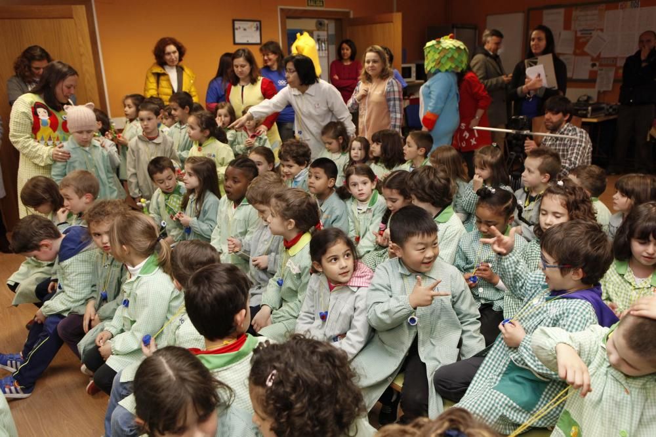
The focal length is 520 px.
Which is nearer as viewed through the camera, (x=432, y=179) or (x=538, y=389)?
(x=538, y=389)

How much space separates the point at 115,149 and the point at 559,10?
21.9 ft

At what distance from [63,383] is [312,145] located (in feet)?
8.34

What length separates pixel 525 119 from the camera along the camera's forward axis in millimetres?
4191

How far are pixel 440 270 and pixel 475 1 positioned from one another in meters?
7.76

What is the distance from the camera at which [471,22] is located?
340 inches

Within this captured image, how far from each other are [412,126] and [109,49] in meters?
4.19

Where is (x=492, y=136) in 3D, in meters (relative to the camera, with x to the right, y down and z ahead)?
(1.89, -0.94, 5.93)

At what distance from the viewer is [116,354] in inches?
88.0

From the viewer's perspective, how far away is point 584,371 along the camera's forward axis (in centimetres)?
128

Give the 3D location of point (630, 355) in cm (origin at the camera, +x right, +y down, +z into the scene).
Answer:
(73, 33, 124)

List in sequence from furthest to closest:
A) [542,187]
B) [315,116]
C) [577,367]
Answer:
[315,116] → [542,187] → [577,367]

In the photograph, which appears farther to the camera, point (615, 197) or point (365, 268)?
point (615, 197)

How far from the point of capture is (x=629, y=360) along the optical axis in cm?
125

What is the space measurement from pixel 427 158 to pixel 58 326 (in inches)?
99.3

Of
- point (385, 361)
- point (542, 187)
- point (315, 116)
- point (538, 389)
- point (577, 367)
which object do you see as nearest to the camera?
point (577, 367)

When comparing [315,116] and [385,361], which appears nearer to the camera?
[385,361]

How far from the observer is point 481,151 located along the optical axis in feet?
10.7

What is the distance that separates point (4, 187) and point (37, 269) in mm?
2341

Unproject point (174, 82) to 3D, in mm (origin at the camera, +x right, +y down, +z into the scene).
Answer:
(-1697, -1504, 5707)

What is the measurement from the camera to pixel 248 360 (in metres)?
1.59

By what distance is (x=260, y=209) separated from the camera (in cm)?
278

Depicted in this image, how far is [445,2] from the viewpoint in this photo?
8.89m
